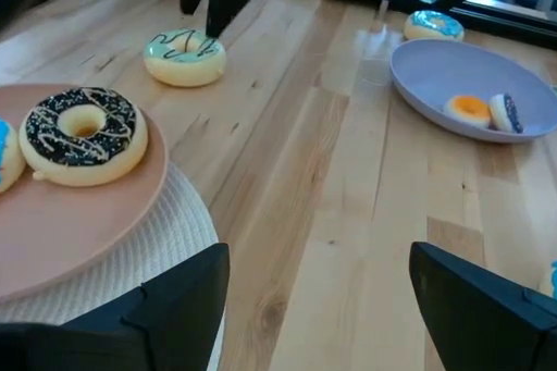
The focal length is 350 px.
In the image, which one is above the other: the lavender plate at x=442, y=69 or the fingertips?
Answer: the lavender plate at x=442, y=69
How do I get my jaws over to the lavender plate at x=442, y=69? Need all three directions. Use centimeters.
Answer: right by 18.2 centimetres, up by 6.0 centimetres and forward by 38.3 centimetres
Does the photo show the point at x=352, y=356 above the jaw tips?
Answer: no
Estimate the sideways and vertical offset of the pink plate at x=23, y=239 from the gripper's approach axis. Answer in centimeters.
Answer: left by 17.6 centimetres and down by 4.1 centimetres
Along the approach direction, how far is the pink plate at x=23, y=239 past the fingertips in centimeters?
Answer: around 9.7 centimetres
